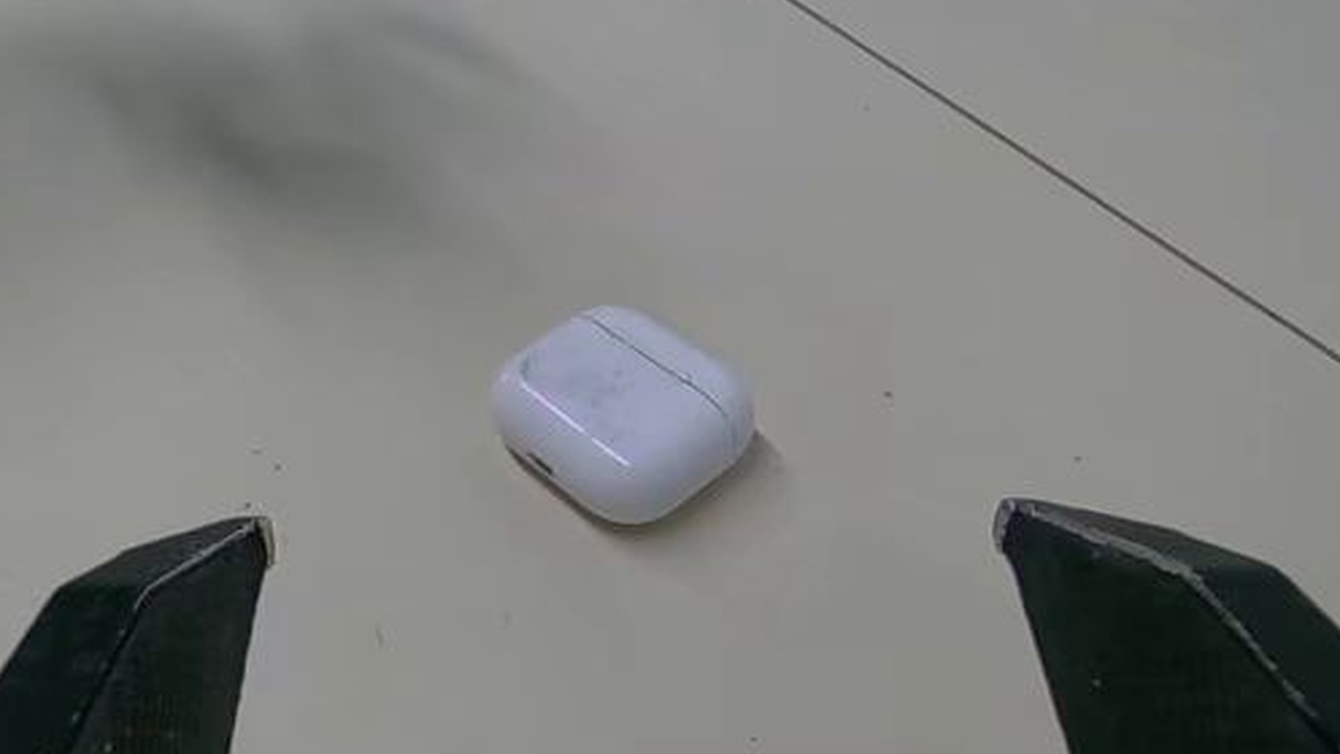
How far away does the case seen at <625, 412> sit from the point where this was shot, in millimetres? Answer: ~208 mm
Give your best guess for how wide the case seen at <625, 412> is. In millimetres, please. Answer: ~49 mm
